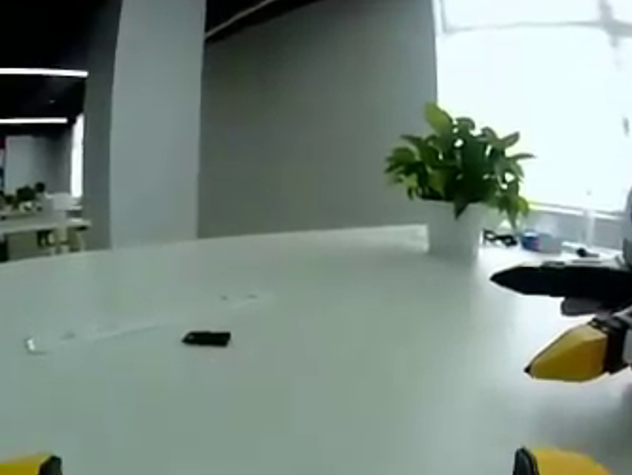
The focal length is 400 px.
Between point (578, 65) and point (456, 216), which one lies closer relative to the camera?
point (456, 216)

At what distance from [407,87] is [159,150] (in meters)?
1.728

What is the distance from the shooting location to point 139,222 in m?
2.516

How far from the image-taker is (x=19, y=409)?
7.41 inches

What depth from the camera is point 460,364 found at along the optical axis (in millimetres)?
310

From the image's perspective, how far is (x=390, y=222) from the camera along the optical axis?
264.4cm

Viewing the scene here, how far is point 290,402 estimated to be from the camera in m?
0.245

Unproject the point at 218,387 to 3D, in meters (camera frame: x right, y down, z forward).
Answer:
(-0.067, 0.104, 0.260)

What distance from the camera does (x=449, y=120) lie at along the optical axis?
0.954 meters

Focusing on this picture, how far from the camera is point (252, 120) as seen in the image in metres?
3.370

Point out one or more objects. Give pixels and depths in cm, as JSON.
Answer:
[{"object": "potted plant", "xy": [464, 176], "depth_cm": 85.0}, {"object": "thin pale strap", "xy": [110, 334], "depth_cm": 33.7}]

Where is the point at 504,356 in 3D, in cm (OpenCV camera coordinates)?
(17.3, 10.4, 32.3)

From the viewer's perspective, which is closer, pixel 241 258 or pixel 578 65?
pixel 241 258

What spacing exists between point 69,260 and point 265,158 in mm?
2711

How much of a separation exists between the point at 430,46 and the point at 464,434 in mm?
2626

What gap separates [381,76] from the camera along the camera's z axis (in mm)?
2581

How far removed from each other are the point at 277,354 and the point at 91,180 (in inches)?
107.75

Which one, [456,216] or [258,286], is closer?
[258,286]
